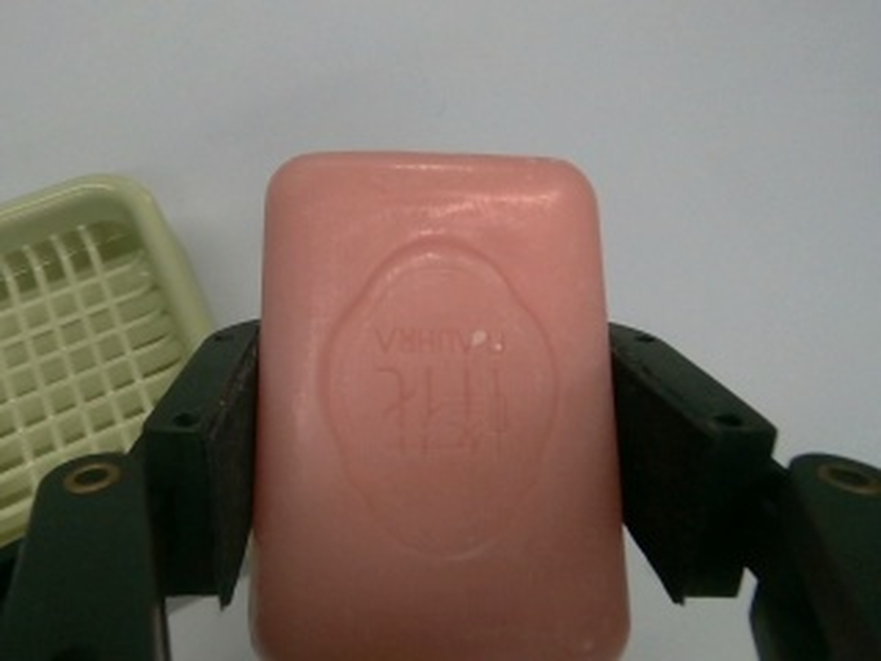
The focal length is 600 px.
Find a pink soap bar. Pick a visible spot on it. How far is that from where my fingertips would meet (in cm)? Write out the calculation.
Where the fingertips would meet: at (414, 370), depth: about 11.4 cm
Pink soap bar: at (439, 521), depth: about 7.5 cm
Forward = object depth - fingertip depth = 7.5 - 11.4 = -3.9 cm
Right of the fingertips: about 0.0 cm
Down from the fingertips: about 1.6 cm
Total distance = sqrt(forward^2 + right^2 + down^2) = sqrt((-3.9)^2 + 0.0^2 + 1.6^2) = 4.2 cm
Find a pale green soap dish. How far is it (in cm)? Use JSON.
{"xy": [37, 315], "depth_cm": 18.4}
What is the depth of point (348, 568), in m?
0.07
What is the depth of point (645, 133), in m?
0.24
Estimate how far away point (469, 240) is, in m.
0.08
